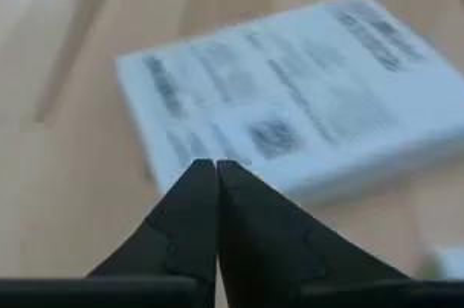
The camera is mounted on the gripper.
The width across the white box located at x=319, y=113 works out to 11.9 cm.
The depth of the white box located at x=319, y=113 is 17.7 cm.
